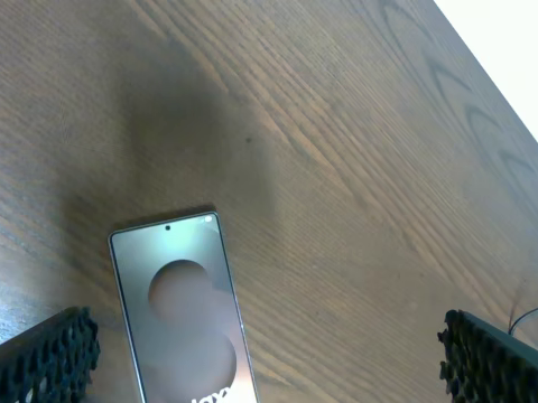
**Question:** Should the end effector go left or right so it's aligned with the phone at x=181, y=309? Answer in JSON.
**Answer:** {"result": "left"}

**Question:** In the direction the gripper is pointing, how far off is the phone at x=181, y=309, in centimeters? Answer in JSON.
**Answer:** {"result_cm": 12.5}

